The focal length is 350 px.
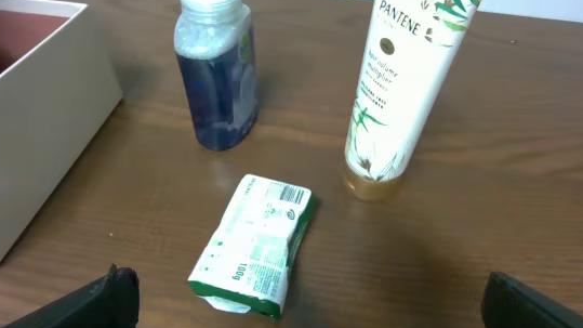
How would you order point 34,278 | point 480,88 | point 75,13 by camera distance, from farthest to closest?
point 480,88 > point 75,13 > point 34,278

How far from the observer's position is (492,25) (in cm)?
49.5

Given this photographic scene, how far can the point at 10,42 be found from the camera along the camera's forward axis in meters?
0.321

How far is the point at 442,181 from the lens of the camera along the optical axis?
29.0 cm

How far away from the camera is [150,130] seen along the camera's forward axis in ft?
1.064

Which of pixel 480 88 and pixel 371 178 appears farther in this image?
pixel 480 88

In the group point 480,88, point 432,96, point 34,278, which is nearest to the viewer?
point 432,96

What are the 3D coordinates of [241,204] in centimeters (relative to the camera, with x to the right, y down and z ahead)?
(-3.2, 2.6, 23.3)

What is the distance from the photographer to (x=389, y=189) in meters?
0.268

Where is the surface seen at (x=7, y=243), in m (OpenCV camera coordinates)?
(-0.189, 0.053, 0.239)

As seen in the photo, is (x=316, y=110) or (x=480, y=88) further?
(x=480, y=88)

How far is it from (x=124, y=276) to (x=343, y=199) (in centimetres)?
20.1

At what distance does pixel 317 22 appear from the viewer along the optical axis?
481mm

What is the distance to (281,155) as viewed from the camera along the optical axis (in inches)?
12.06

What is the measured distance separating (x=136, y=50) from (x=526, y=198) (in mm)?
429

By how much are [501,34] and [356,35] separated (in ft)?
0.687

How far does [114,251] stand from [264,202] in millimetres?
108

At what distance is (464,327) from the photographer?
208 mm

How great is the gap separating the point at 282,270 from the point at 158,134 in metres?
0.186

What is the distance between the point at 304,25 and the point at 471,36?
9.00 inches

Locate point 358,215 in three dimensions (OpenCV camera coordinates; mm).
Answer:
(51, 39, 264)

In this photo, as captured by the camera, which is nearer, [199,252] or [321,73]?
[199,252]

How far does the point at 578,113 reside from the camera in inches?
14.15
